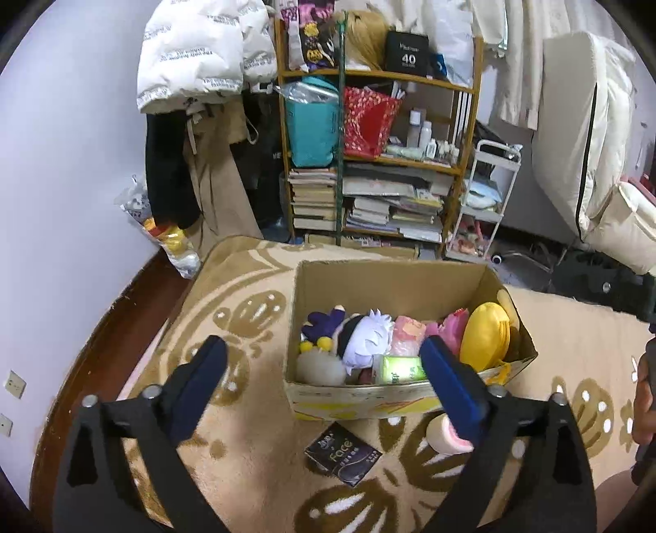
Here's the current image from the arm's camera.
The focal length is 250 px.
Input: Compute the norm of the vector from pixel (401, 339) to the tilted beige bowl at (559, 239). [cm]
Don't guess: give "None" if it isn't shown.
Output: None
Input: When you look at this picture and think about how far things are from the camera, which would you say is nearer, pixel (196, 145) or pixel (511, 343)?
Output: pixel (511, 343)
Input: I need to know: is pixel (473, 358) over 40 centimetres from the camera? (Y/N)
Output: N
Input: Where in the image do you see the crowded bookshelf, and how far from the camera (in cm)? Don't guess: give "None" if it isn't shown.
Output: (377, 164), 90.4 centimetres
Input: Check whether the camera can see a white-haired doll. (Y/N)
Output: Y
